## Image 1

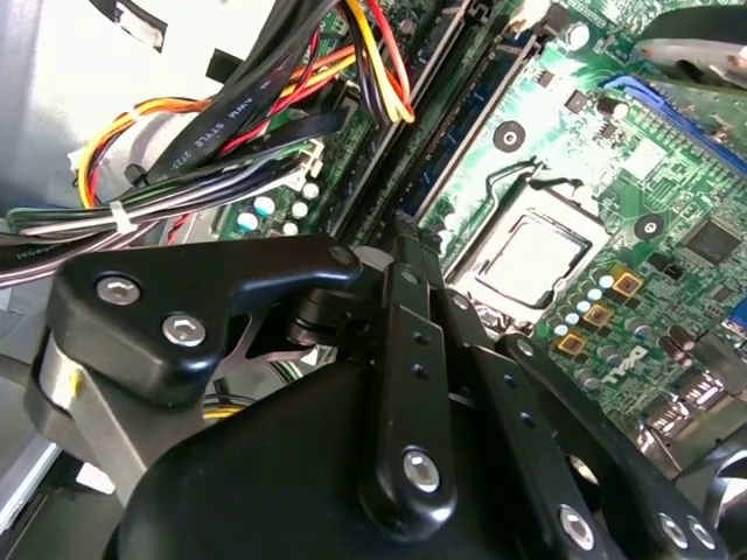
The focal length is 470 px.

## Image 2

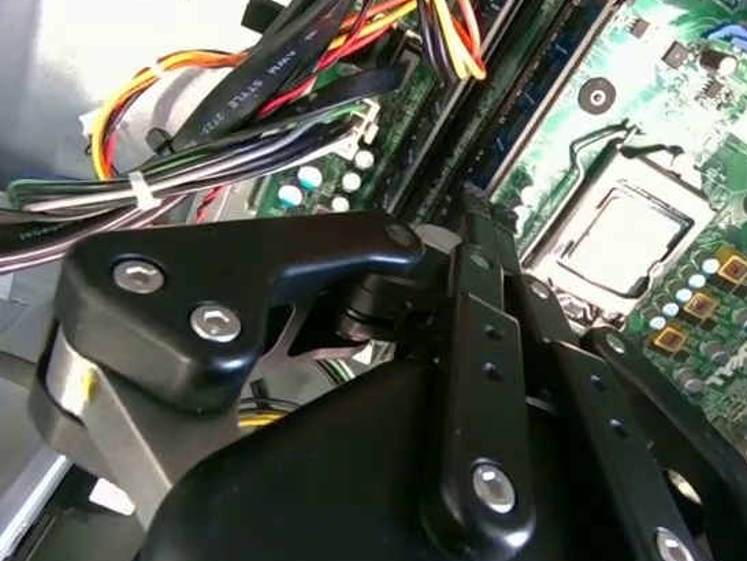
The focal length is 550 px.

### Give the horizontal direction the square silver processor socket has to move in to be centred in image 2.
Left.

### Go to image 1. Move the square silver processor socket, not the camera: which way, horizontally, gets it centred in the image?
Left.

